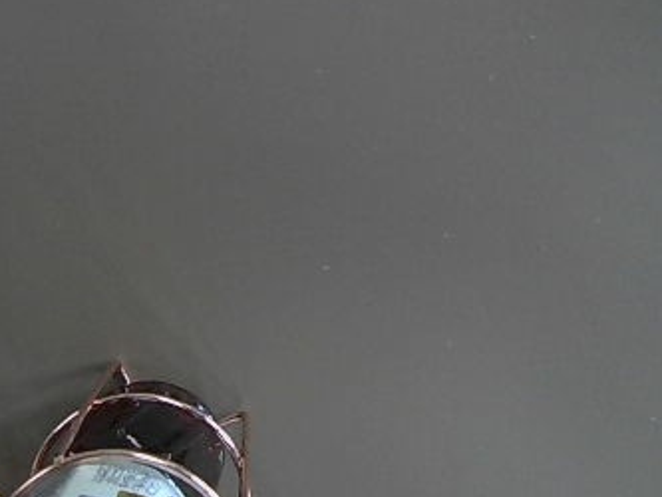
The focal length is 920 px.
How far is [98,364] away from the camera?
0.397 meters

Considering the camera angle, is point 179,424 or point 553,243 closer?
point 179,424

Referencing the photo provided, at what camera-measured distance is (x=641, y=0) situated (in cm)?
37.9

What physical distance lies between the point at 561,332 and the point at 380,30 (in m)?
0.151

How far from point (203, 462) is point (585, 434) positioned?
6.77 inches

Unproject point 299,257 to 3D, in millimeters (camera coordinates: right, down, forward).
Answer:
(-14, 4, 392)

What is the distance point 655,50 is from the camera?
15.10 inches

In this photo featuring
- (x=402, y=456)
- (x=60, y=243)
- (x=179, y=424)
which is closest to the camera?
(x=179, y=424)

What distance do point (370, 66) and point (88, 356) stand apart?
173 mm

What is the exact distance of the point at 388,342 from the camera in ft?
1.321

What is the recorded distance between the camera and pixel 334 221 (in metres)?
0.390

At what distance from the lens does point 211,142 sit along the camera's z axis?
379 millimetres

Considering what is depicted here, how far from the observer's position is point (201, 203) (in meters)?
0.385

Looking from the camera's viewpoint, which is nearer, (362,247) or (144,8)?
(144,8)

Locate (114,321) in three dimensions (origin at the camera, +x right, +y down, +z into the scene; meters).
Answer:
(-0.094, 0.031, 0.393)

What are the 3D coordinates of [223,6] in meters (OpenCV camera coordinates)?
(-0.043, -0.098, 0.368)

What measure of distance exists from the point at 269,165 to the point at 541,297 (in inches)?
5.12

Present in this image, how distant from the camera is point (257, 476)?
0.413 m

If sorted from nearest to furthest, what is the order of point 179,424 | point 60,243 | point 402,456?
point 179,424 < point 60,243 < point 402,456

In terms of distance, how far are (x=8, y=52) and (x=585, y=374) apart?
0.281 meters

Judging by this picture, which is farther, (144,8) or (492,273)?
(492,273)

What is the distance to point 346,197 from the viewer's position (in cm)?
38.8

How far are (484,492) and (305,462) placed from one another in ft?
0.268
